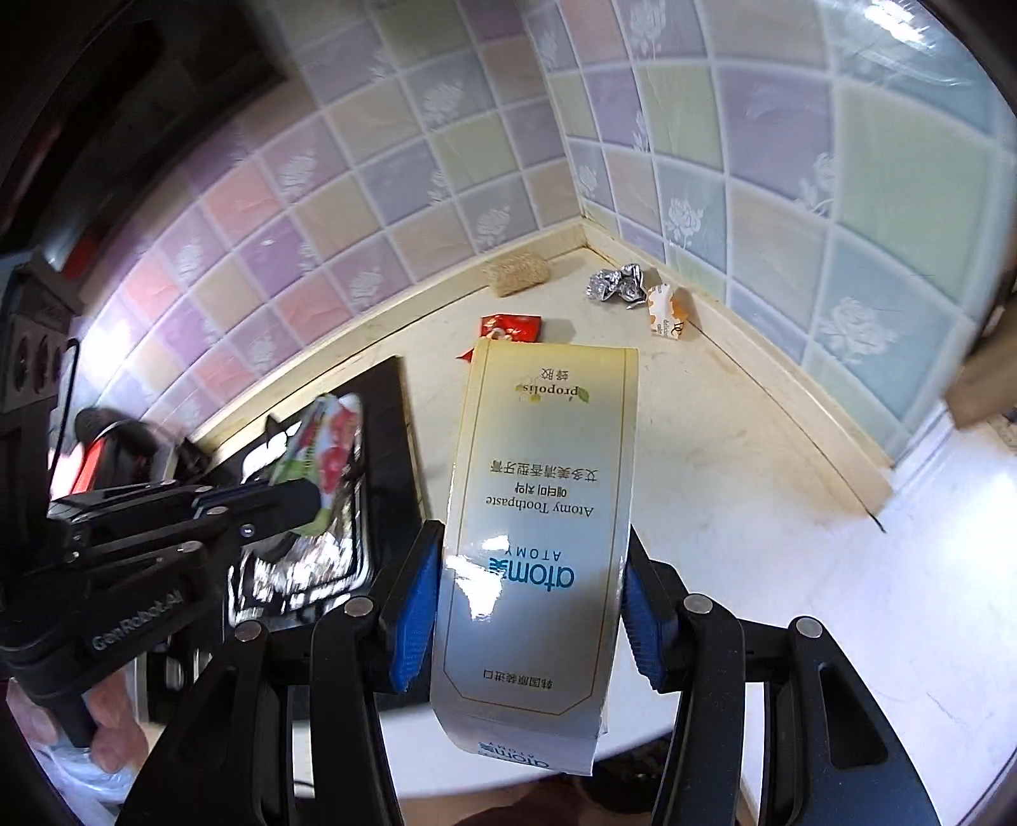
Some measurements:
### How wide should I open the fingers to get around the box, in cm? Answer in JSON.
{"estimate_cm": 4.5}

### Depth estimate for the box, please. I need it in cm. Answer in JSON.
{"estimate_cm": 9.3}

